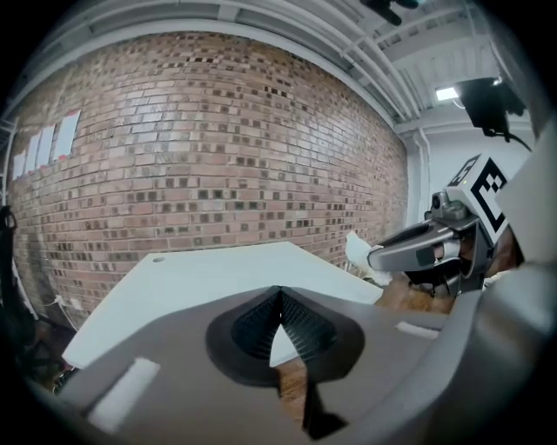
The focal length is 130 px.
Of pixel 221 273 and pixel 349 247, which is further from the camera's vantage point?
pixel 221 273

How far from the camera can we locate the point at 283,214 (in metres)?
0.81

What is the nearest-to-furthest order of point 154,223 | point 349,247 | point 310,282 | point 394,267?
1. point 394,267
2. point 349,247
3. point 310,282
4. point 154,223

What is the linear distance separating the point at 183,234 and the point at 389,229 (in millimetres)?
2410

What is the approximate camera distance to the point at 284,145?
747 mm

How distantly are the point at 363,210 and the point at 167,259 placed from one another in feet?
5.19

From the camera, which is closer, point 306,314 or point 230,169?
point 306,314

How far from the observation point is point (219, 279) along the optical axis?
1.276 ft

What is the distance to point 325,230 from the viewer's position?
98.5cm

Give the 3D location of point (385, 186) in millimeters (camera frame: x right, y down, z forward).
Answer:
(1456, -471, 1418)

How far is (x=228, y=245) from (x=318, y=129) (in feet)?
3.33

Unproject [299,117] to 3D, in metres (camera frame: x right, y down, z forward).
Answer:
(0.162, -0.725, 0.765)

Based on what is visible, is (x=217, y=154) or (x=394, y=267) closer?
(x=394, y=267)

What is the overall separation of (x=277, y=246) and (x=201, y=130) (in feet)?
2.46

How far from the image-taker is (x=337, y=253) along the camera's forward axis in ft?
3.59

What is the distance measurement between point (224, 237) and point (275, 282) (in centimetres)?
41.0

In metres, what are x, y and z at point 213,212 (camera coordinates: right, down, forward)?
(-0.322, -0.047, 0.635)

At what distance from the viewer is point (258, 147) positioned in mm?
684

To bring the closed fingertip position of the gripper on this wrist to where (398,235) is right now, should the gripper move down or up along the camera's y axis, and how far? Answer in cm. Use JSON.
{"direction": "up", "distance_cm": 3.3}

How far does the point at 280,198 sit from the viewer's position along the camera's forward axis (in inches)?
30.97

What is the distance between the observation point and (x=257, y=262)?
21.03 inches

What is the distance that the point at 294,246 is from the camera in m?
0.74

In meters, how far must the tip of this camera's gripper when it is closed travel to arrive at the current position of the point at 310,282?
0.33

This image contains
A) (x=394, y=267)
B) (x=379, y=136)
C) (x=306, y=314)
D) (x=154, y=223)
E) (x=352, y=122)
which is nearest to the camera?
(x=306, y=314)

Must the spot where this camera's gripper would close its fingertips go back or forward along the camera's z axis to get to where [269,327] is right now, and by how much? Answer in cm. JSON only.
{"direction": "back", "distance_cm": 2.5}

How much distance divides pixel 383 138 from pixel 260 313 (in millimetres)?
2290

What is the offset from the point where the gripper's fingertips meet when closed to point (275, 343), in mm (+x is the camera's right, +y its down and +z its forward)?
(-10, 174, 81)
